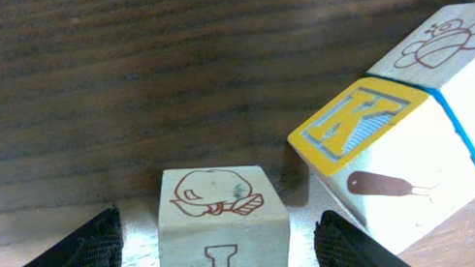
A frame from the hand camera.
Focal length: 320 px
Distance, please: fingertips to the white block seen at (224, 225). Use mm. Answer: 26
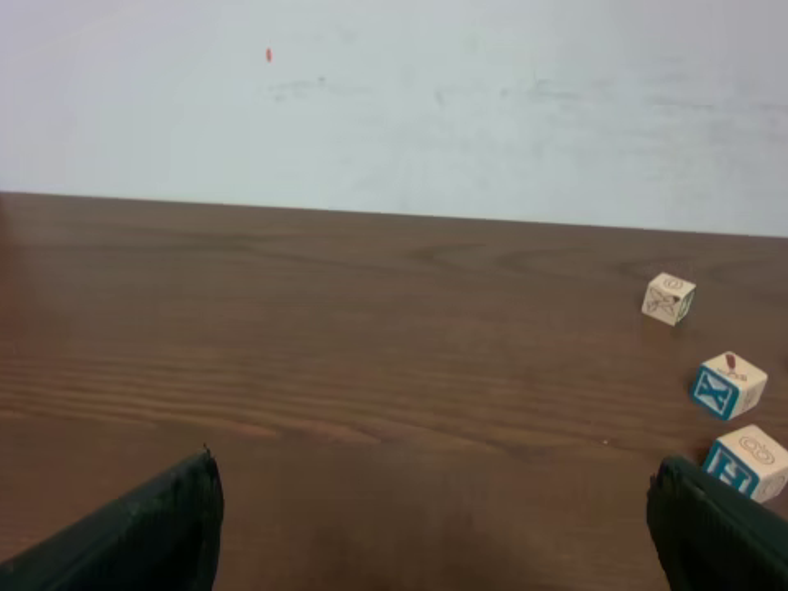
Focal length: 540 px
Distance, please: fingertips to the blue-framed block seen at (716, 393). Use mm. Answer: 315
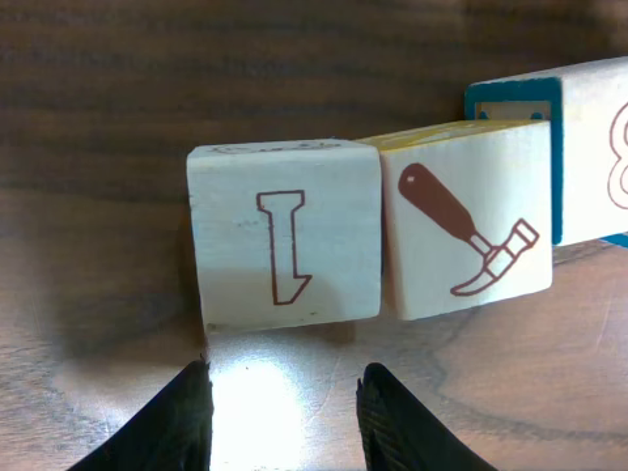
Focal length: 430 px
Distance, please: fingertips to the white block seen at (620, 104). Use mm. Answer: 85
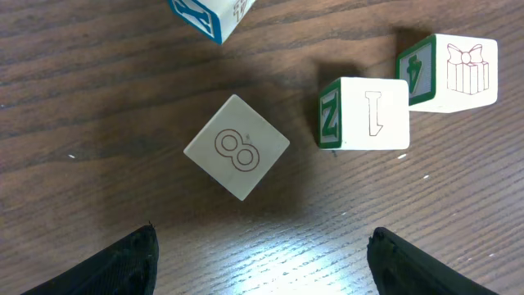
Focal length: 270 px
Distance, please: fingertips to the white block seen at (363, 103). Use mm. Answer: 69
